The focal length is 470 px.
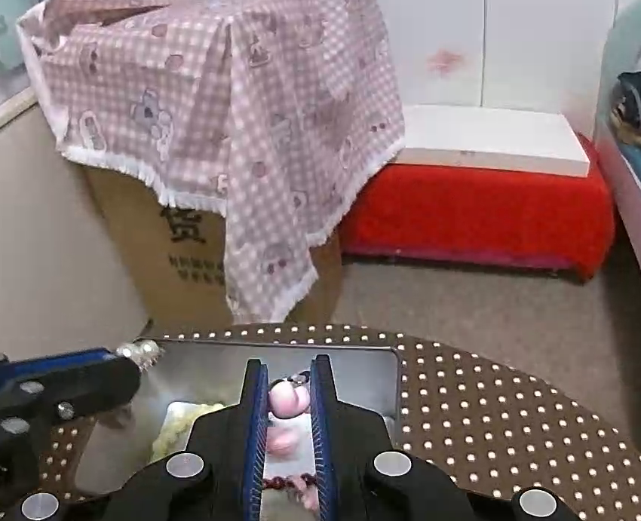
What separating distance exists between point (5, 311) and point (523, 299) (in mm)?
1272

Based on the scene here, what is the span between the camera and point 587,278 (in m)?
1.213

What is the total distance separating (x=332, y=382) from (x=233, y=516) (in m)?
0.043

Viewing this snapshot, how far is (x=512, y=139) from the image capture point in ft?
3.754

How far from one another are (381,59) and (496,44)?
1.232ft

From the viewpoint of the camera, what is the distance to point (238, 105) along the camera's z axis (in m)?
0.653

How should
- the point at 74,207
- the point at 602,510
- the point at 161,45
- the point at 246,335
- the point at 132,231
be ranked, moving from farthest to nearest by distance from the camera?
1. the point at 132,231
2. the point at 74,207
3. the point at 161,45
4. the point at 246,335
5. the point at 602,510

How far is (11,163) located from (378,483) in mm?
893

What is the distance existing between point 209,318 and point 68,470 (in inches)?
34.13

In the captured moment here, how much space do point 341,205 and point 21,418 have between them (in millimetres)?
918

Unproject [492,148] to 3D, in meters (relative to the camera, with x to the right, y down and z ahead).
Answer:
(0.440, -0.282, 1.109)

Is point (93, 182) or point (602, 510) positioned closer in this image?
point (602, 510)

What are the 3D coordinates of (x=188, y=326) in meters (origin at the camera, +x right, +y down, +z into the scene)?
(-0.336, 0.169, 1.158)

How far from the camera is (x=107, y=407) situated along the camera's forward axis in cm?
14.2

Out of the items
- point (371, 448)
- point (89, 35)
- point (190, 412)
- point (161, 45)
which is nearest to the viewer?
point (371, 448)

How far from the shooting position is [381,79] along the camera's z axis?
1.130m

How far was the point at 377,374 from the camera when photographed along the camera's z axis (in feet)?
0.743

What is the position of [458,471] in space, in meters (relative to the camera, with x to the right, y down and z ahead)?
(0.077, 0.114, 0.228)

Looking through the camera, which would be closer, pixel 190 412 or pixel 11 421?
pixel 11 421

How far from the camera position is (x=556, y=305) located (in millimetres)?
1197

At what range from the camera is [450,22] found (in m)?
1.181

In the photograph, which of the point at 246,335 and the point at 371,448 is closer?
the point at 371,448

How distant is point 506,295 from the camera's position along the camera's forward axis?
125.1cm
